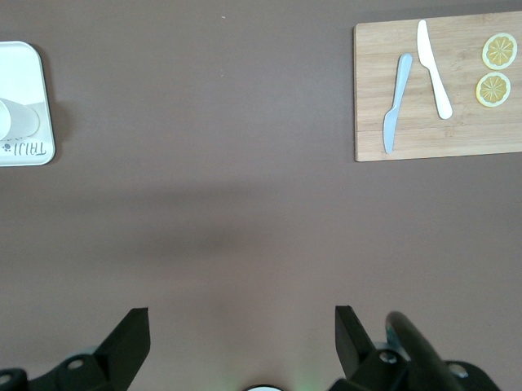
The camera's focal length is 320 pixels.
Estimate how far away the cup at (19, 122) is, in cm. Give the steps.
Actual span ≈ 6.1 cm
Edge pixels: (19, 103), (19, 137)
Span in the image = 137 - 103 = 34 px
Depth = focal length · actual span / span in the image = 320 · 6.1 / 34 = 57.4 cm
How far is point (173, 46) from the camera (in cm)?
56.6
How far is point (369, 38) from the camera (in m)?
0.550
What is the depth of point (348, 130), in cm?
58.6
